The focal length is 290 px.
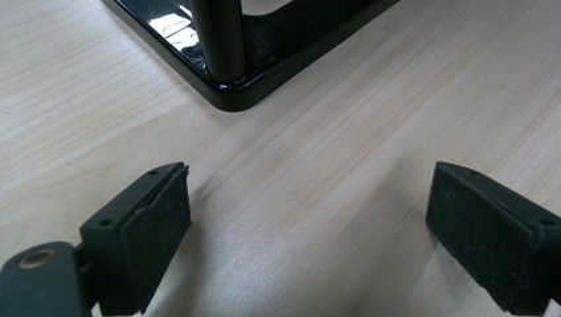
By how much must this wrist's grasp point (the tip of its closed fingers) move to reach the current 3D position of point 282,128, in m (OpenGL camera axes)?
(-0.009, 0.020, -0.005)

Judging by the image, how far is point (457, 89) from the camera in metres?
0.13

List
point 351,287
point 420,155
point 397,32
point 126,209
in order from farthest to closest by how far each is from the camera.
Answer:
point 397,32 > point 420,155 > point 351,287 > point 126,209

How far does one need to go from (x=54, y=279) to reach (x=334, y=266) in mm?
74

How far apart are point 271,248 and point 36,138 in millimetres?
105

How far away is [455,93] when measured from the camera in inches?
5.04

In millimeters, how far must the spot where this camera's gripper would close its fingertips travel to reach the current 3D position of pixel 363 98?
45

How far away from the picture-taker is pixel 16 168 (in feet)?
0.36

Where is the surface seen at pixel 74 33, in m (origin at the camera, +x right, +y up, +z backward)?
(-0.104, 0.063, -0.143)

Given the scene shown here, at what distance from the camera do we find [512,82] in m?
0.13

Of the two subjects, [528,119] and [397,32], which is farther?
[397,32]

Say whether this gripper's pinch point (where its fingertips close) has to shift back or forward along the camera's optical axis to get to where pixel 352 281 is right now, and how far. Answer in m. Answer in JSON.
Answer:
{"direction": "back", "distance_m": 0.022}

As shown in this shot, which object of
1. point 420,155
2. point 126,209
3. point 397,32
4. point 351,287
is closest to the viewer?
point 126,209

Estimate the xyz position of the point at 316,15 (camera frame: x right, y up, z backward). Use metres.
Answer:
(0.017, 0.068, -0.135)

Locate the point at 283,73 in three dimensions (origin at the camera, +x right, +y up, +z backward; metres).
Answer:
(0.001, 0.037, -0.124)

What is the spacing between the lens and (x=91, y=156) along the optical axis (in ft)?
0.37

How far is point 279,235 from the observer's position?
0.10 meters

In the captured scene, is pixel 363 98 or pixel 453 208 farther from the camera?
pixel 363 98

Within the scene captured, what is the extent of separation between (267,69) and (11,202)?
107 millimetres

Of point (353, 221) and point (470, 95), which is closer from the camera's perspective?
point (353, 221)

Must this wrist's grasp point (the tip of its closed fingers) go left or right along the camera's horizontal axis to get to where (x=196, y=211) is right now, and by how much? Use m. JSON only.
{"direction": "left", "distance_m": 0.040}

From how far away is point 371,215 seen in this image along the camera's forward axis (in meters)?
0.10

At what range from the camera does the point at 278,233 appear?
3.89 inches

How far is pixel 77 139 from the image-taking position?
115mm

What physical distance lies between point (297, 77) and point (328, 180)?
0.171ft

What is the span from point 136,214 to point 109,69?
0.10 meters

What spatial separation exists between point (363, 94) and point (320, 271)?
77mm
